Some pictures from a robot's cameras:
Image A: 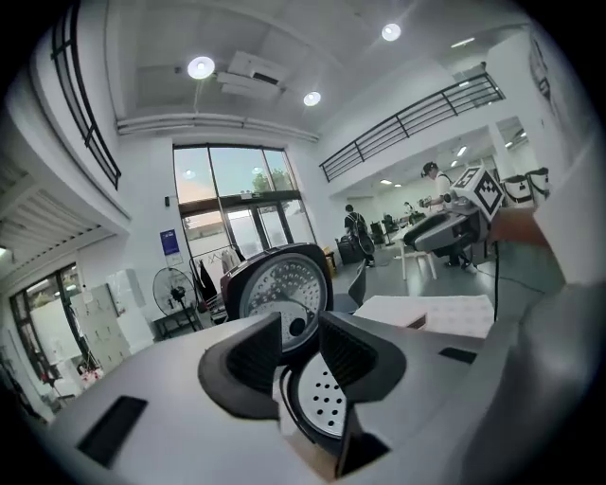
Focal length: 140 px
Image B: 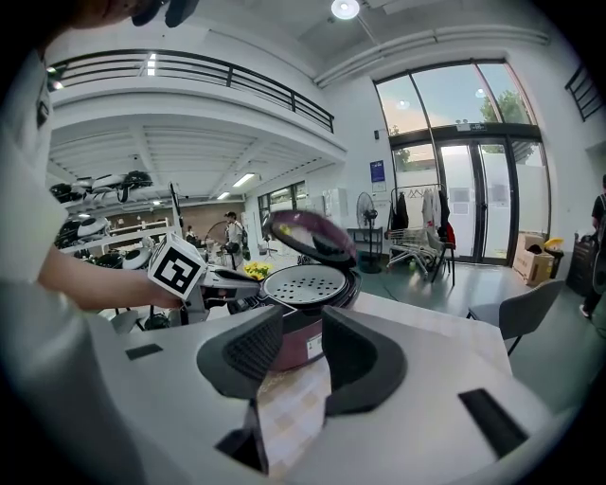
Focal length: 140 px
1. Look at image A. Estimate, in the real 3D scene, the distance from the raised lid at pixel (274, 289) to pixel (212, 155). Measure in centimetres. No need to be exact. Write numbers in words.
Four hundred thirty-nine centimetres.
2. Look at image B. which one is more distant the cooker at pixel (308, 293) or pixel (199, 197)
Pixel (199, 197).
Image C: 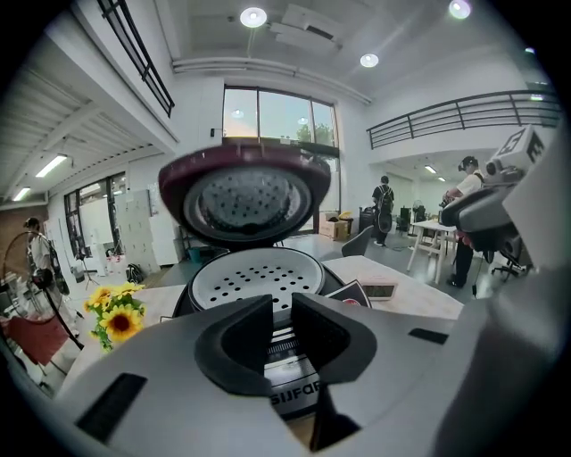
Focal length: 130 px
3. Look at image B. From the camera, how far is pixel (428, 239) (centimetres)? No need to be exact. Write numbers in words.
One hundred eighty-one centimetres.
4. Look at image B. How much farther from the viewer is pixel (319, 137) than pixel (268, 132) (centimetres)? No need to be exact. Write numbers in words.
Seventy-two centimetres.
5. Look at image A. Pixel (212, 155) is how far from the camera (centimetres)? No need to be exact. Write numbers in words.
Three hundred fifteen centimetres.
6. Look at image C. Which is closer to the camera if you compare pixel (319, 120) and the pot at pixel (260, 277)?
The pot at pixel (260, 277).
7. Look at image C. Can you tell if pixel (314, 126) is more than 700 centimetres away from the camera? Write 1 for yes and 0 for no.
0
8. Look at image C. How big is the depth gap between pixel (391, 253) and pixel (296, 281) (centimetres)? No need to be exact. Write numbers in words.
Two hundred sixteen centimetres.
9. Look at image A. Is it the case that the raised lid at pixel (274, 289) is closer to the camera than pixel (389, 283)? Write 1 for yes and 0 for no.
1
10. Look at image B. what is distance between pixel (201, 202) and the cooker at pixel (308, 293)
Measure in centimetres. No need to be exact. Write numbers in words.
Five hundred eighty-five centimetres.
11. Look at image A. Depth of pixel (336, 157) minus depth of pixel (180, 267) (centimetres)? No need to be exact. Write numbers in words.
Two hundred fifty-two centimetres.
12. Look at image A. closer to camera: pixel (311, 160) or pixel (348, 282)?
Pixel (348, 282).
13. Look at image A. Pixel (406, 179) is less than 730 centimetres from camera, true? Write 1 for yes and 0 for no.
1
